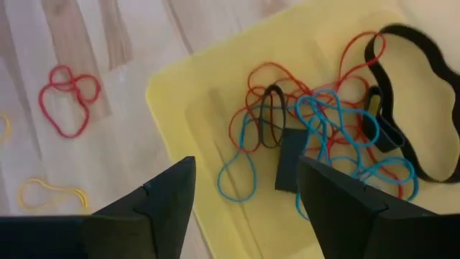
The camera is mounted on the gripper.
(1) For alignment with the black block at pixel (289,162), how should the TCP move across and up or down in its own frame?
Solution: 4.0 centimeters to the right, then 4.0 centimeters down
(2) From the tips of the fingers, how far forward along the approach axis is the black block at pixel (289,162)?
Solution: 8.1 centimeters
